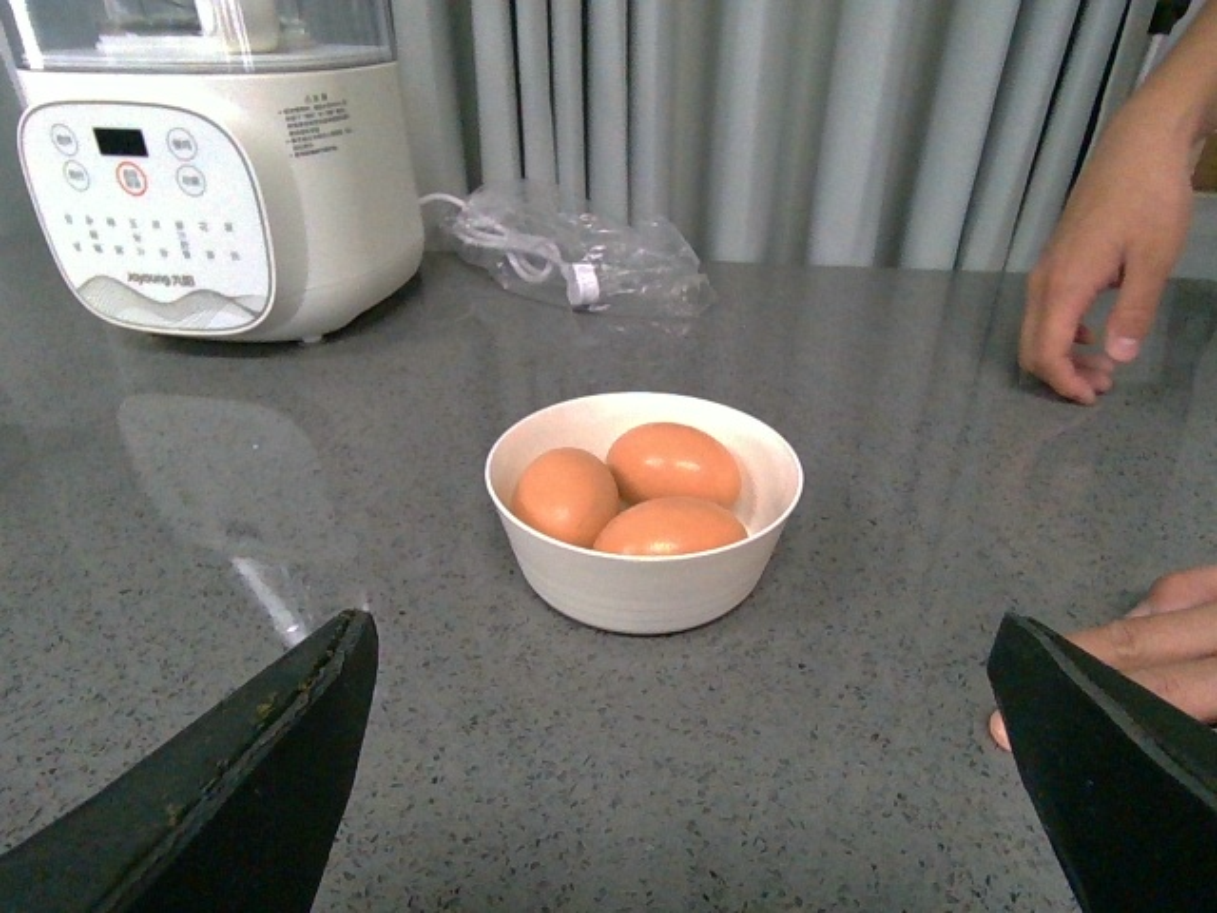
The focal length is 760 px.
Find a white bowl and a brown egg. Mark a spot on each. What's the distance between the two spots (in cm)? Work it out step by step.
White bowl: at (628, 594), depth ≈ 25.0 cm
Brown egg: at (677, 524), depth ≈ 25.8 cm
Gap across the image ≈ 2.8 cm
Depth gap = 25.8 - 25.0 = 0.8 cm
Total distance = √(gap across the image² + depth gap²) = √(2.8² + 0.8²) = 2.9 cm
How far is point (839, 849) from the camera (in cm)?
20.4
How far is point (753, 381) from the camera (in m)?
0.464
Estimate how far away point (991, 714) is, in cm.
24.4
